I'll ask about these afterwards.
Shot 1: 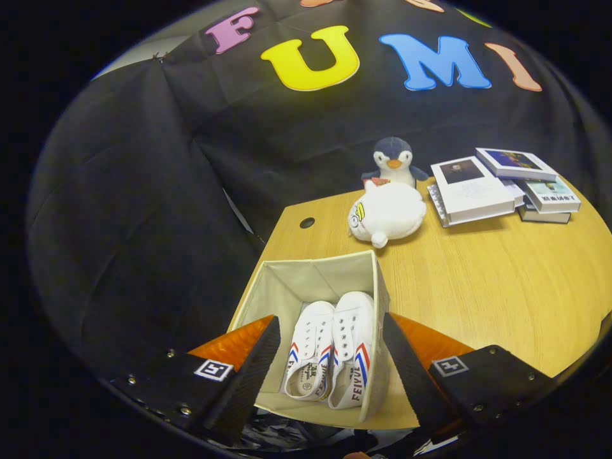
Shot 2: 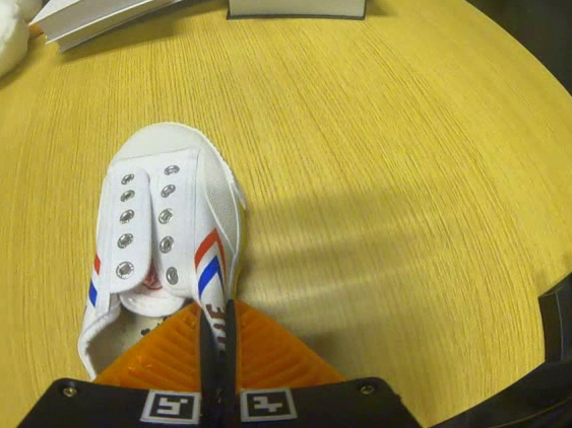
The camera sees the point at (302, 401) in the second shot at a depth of 78 mm.
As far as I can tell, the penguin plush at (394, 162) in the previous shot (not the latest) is 471 mm from the camera.
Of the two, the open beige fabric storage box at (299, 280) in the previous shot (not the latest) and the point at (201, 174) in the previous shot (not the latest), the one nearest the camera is the open beige fabric storage box at (299, 280) in the previous shot (not the latest).
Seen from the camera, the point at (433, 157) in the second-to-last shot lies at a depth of 633 mm.
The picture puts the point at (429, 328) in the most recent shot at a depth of 208 mm.
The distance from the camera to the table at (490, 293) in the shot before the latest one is 260 mm.
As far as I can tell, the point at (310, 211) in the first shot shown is 752 mm from the camera.
